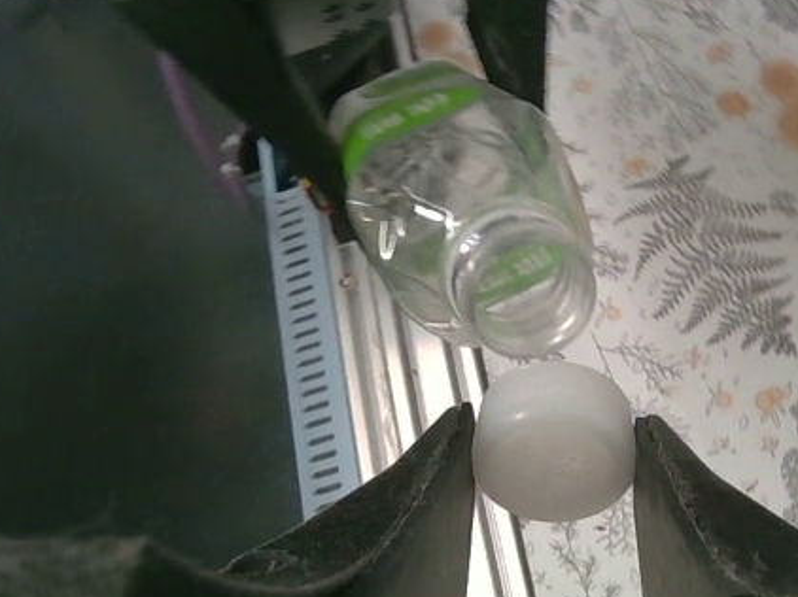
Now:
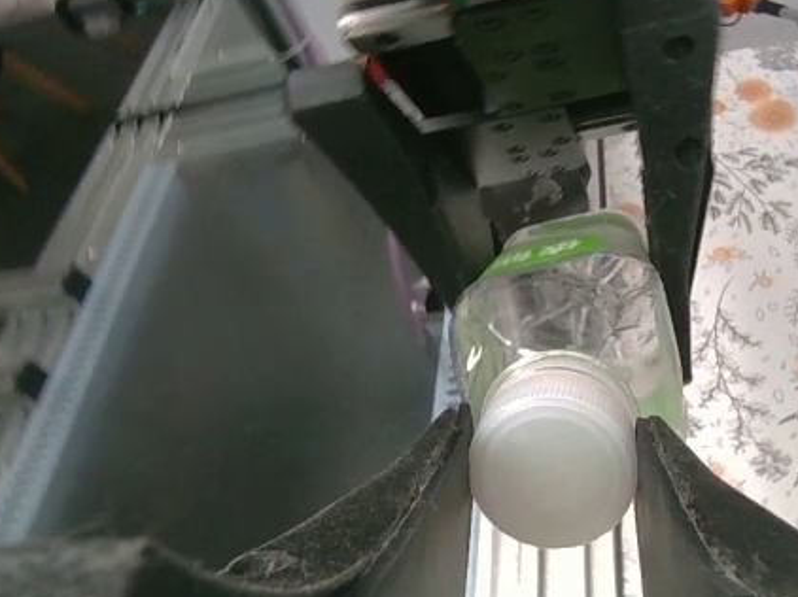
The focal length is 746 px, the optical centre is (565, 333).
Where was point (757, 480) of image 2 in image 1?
[600, 282]
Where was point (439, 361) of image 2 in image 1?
[268, 222]
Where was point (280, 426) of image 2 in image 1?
[113, 320]
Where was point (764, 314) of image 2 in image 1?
[586, 119]
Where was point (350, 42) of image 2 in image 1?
moved
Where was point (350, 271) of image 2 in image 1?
[146, 141]
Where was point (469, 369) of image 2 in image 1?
moved
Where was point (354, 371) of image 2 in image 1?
[179, 248]
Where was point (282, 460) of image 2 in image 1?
[125, 353]
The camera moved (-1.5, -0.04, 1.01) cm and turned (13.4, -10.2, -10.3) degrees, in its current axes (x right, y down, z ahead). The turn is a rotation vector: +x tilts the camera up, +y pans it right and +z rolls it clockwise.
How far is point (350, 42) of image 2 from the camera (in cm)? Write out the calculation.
Same point in image 1: it moved, so can't triangulate
Depth by eye ~ 18.1 cm
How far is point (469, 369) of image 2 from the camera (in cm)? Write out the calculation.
Same point in image 1: it moved, so can't triangulate
Depth by eye ~ 18.3 cm
